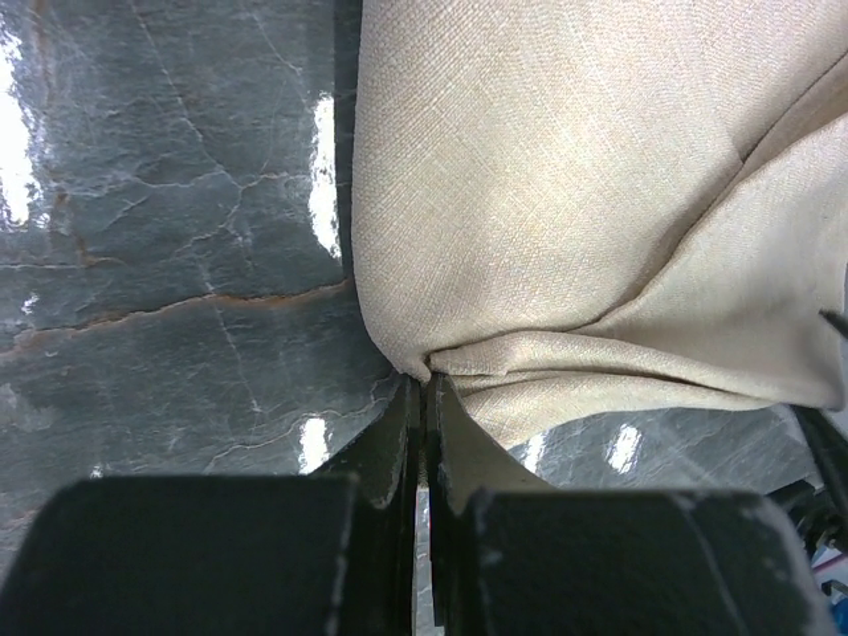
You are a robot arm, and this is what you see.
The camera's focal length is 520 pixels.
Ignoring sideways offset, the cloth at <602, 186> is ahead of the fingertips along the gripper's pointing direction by 1.8 in.
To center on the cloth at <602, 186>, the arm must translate right.
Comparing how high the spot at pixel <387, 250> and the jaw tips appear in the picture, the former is higher.
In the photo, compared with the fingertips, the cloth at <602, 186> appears higher.
